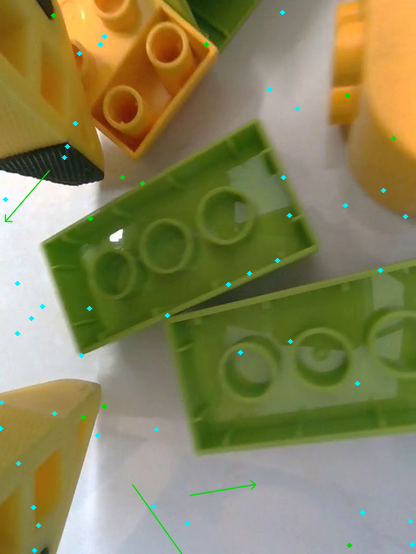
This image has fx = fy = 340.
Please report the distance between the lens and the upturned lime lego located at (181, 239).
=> Somewhere near 8.2 centimeters.
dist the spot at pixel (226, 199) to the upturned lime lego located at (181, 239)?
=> I'd say 1.4 centimeters.
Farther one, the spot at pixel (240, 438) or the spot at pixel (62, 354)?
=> The spot at pixel (62, 354) is further away.
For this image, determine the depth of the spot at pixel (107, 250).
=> Its depth is about 8.5 centimeters.
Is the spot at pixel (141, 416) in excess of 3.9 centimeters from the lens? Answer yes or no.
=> Yes
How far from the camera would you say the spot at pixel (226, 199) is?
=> Depth: 7.9 centimeters.
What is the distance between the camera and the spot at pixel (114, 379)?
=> Around 9.8 centimeters.
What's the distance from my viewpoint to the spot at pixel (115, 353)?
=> Maybe 9.8 centimeters.
